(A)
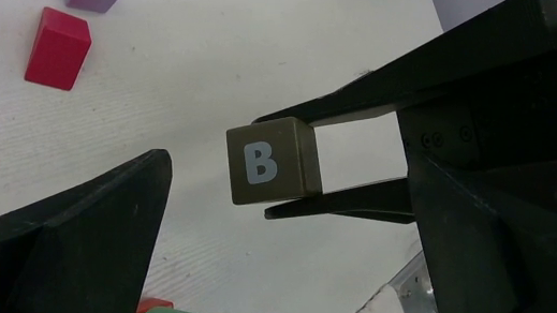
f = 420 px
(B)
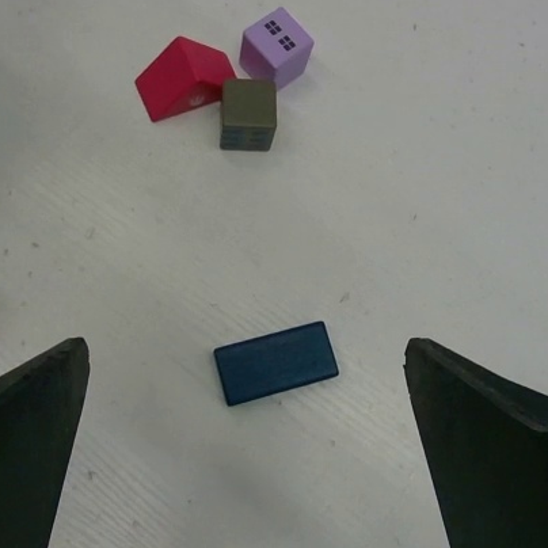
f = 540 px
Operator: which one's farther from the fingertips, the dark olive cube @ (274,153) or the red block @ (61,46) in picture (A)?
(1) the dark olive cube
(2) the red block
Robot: 2
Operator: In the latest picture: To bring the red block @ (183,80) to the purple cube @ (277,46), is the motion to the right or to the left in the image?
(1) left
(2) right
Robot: 2
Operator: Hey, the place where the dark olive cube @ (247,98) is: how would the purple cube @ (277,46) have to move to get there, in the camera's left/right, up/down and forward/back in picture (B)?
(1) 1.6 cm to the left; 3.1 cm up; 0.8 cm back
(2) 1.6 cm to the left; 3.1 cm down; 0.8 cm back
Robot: 2
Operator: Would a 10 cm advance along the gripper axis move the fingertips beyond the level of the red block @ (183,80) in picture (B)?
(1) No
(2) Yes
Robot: 1
